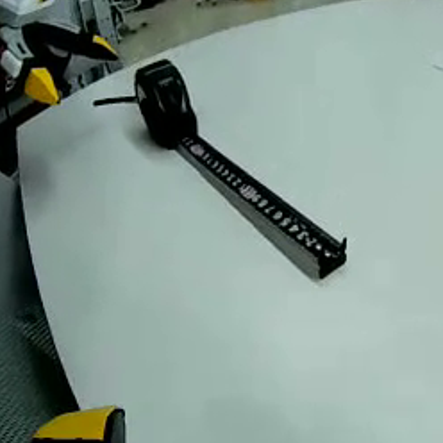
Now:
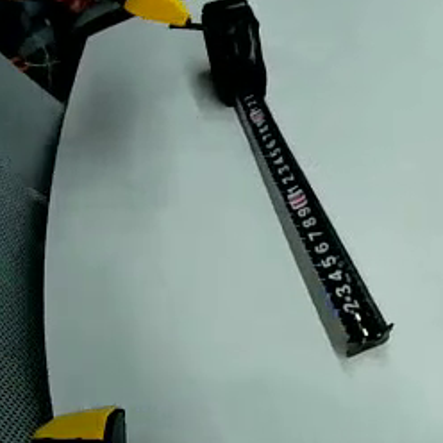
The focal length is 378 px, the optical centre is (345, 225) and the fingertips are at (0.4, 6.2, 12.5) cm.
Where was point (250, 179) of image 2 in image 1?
[206, 195]
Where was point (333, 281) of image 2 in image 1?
[293, 232]
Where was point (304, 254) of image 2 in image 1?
[267, 224]
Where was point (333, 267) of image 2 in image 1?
[290, 224]
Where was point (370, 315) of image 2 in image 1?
[326, 242]
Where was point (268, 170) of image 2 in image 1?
[219, 181]
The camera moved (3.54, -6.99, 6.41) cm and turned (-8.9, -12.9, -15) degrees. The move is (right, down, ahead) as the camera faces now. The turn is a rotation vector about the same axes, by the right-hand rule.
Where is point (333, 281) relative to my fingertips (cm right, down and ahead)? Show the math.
Same point in image 1: (293, 232)
Lens distortion: small
Without the rotation = (293, 232) rotated by (8.9, 12.9, 15) degrees = (385, 171)
Parallax in y = 171 − 281 = -110 px
Pixels from centre = 171 − 225 = -54 px
Depth = (focal length × move down − pixels from centre × move ahead) / parallax = (378 × (-6.99) − (-54) × 6.41) / (-110) = (-2642.22 − (-346.14)) / (-110) = -2296.08 / (-110) = 20.9 cm
Right of the camera = (x − centre x) × depth / focal length = (333 − 345) × 20.9 / 378 = -0.7 cm
Down from the camera = (y − centre y) × depth / focal length = (281 − 225) × 20.9 / 378 = 3.1 cm
Offset = (right, down, depth) − fingertips = (-0.7, 3.1, 20.9) − (0.4, 6.2, 12.5) = (-1.1, -3.1, 8.4) cm
Is that point where the fingertips would close? no
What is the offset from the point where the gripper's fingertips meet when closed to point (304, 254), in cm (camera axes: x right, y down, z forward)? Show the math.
Same point in image 1: (267, 224)
Lens distortion: small
Without the rotation = (267, 224) rotated by (8.9, 12.9, 15) degrees = (362, 157)
Parallax in y = 157 − 254 = -97 px
Pixels from centre = 157 − 225 = -68 px
Depth = (focal length × move down − pixels from centre × move ahead) / parallax = (378 × (-6.99) − (-68) × 6.41) / (-97) = (-2642.22 − (-435.88)) / (-97) = -2206.34 / (-97) = 22.7 cm
Right of the camera = (x − centre x) × depth / focal length = (304 − 345) × 22.7 / 378 = -2.5 cm
Down from the camera = (y − centre y) × depth / focal length = (254 − 225) × 22.7 / 378 = 1.7 cm
Offset = (right, down, depth) − fingertips = (-2.5, 1.7, 22.7) − (0.4, 6.2, 12.5) = (-2.9, -4.5, 10.2) cm
Is that point where the fingertips would close? no
